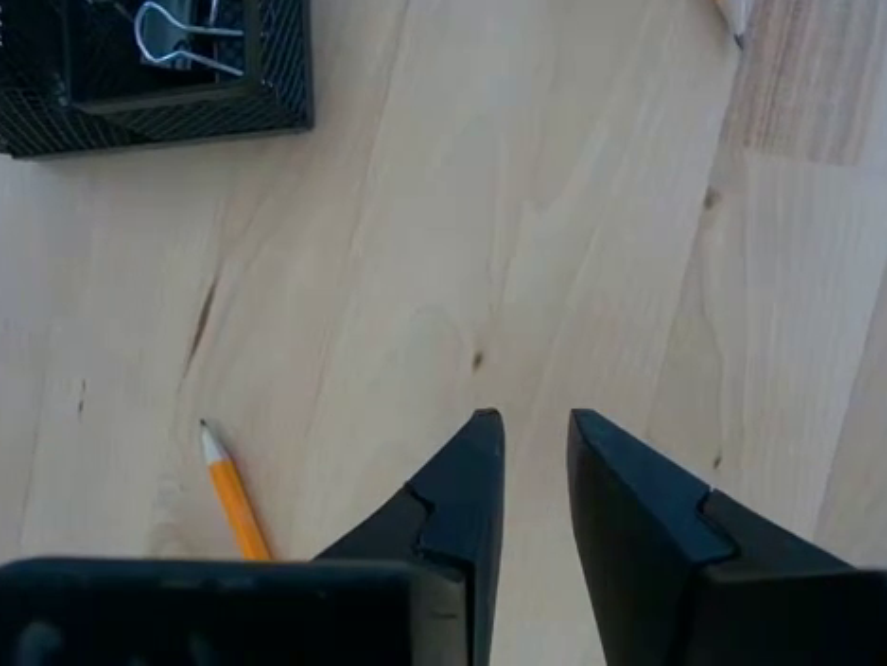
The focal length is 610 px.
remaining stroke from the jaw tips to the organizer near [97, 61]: 8.0 cm
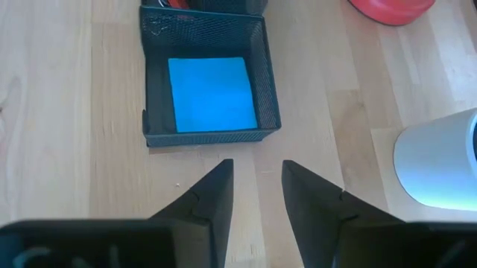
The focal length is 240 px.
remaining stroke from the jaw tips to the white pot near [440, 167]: 10.4 cm
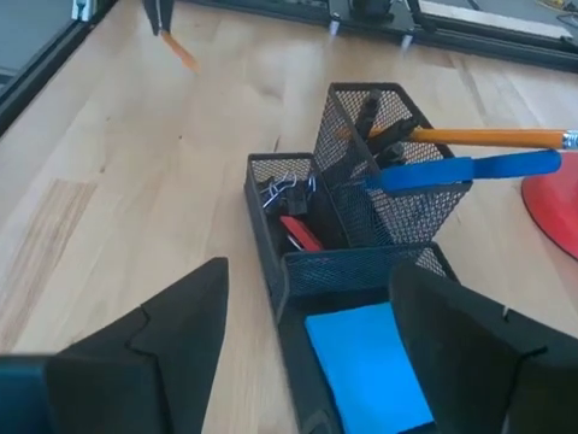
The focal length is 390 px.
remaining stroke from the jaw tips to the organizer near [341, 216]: 15.3 cm
